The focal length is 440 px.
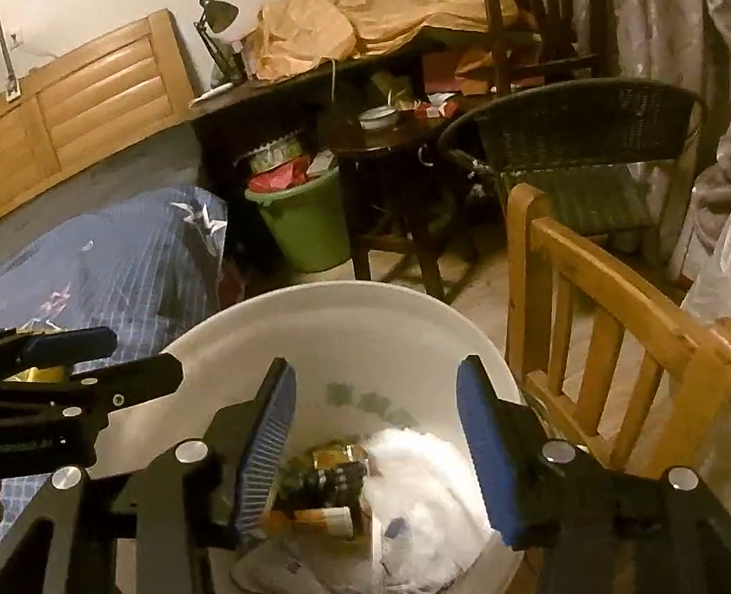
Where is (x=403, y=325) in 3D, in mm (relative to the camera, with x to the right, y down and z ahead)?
(25, 19, 289)

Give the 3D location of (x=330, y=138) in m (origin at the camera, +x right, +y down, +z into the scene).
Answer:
(-0.087, -0.386, 1.017)

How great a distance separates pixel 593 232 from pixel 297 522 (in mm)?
720

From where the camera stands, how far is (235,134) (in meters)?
1.280

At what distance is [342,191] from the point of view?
116.7 cm

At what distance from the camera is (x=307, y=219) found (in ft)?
4.231

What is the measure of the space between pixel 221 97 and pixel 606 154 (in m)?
1.203

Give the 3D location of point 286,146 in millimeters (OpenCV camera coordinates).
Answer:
(-242, -453, 1253)

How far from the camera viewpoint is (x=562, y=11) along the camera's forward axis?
80.7 cm

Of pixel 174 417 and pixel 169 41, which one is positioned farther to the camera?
pixel 169 41

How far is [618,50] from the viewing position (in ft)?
2.624

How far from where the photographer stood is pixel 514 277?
38.6cm

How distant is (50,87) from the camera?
1.390m

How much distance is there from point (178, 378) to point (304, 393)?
0.607 feet

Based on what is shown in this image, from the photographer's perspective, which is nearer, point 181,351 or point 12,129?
point 181,351

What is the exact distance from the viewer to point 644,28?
665 mm

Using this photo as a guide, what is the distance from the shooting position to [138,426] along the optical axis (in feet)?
0.856

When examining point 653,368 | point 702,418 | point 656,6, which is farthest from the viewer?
point 656,6

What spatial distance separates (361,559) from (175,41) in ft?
6.334

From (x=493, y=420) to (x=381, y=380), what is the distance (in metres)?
0.251

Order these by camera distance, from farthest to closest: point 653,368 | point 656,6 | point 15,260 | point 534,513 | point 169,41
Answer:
point 169,41 > point 15,260 > point 656,6 > point 653,368 > point 534,513

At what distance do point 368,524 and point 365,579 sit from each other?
0.048 meters
